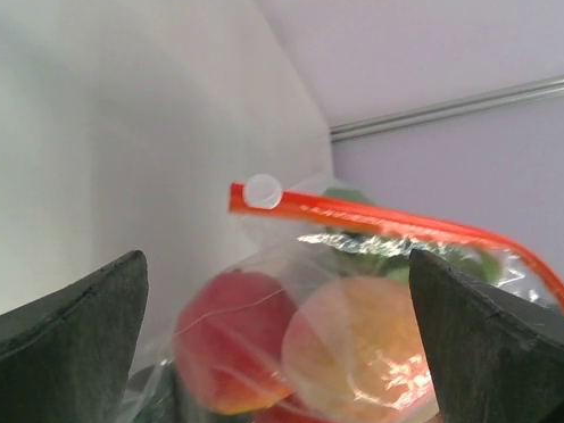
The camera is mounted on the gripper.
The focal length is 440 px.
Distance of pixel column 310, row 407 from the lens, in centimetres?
20.1 centimetres.
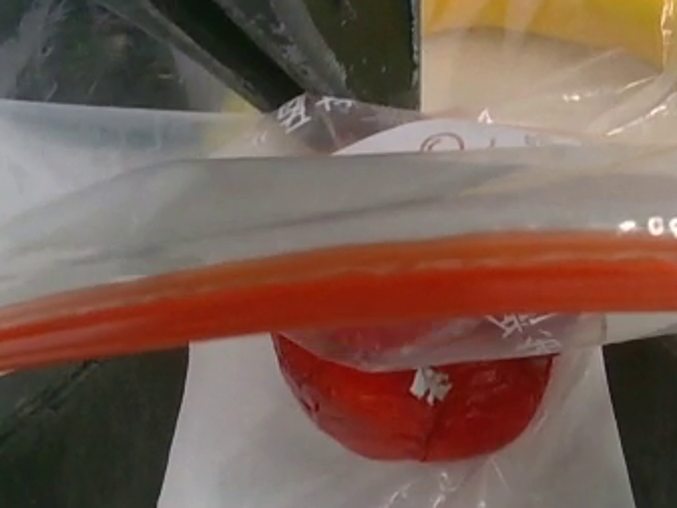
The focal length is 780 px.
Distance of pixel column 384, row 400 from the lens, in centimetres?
12.6 centimetres.
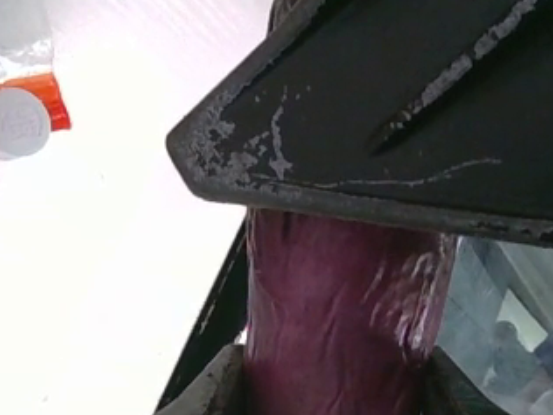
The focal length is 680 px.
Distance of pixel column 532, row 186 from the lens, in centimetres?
8.6 centimetres.
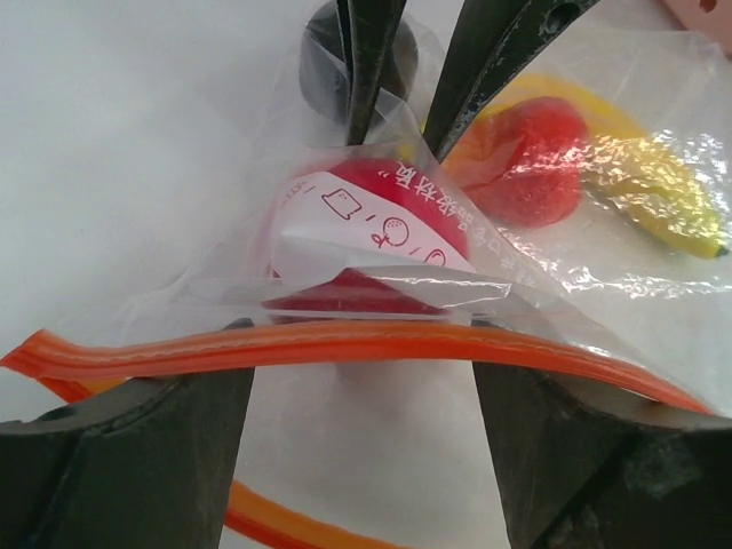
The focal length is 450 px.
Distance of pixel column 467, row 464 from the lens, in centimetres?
17.0 centimetres.
